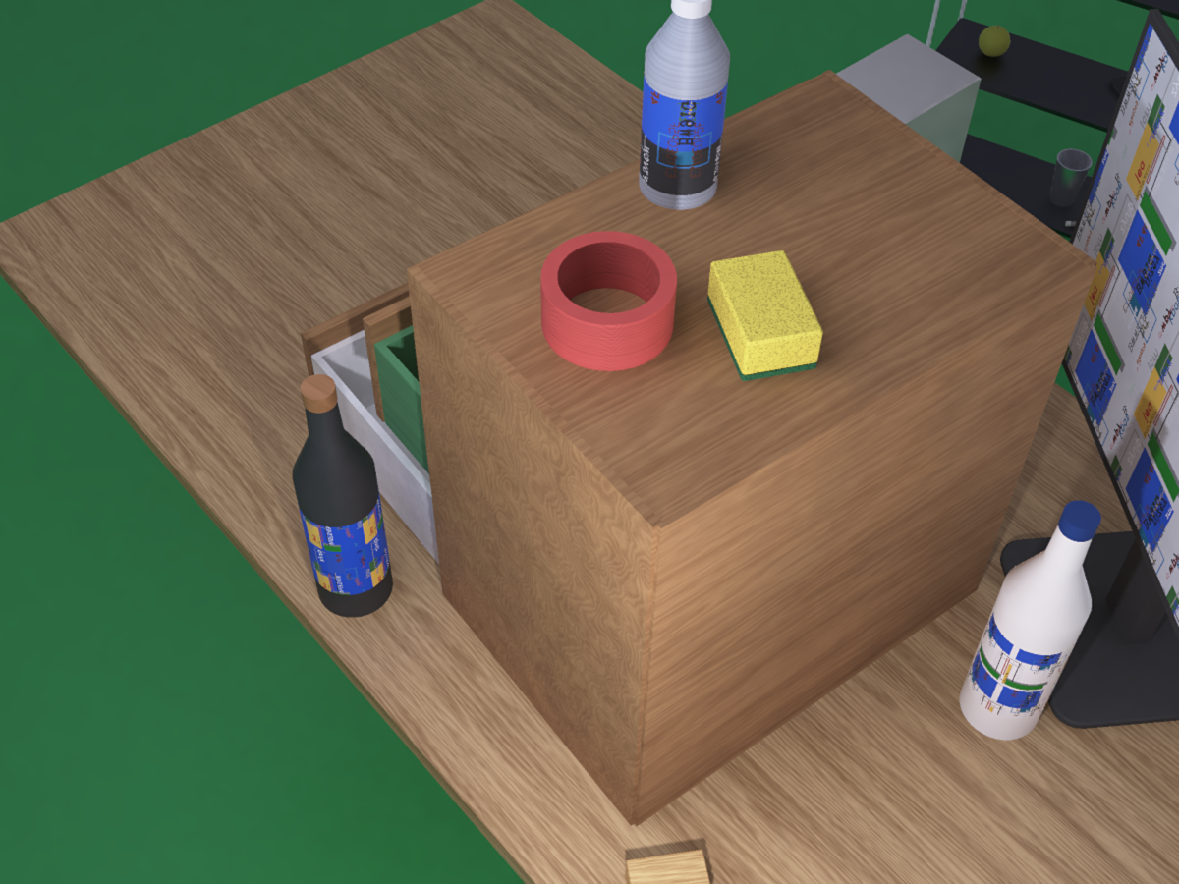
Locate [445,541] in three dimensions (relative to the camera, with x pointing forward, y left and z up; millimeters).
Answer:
(1412, 137, -95)

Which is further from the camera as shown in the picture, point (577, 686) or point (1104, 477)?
point (1104, 477)

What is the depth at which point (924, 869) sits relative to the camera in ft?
4.331

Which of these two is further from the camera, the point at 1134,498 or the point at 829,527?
the point at 1134,498

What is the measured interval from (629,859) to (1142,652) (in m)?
0.559

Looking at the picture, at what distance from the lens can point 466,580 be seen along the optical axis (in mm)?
1416

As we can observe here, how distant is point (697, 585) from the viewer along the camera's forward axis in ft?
3.590

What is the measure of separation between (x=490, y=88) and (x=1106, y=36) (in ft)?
6.896

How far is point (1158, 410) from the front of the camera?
4.368 feet

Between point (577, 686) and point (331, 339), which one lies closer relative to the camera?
point (577, 686)

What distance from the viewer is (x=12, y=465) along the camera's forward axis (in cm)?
266.3

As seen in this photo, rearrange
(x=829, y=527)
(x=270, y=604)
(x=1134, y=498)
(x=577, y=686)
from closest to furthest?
(x=829, y=527)
(x=577, y=686)
(x=1134, y=498)
(x=270, y=604)

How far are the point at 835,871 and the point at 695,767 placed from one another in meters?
0.153

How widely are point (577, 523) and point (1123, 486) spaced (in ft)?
1.975

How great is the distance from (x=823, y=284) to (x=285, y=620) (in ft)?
5.013

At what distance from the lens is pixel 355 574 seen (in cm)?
143.0

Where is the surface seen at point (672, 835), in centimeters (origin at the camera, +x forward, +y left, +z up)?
(133.8, -7.5, -35.5)

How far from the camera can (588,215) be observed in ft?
3.958

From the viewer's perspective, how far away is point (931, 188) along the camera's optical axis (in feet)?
4.049

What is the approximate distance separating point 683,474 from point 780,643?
0.301m

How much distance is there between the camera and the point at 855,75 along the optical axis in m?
2.758

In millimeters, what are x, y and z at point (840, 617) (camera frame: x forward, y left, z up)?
(1322, -224, -156)

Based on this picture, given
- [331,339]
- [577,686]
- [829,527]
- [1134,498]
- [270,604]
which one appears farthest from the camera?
[270,604]
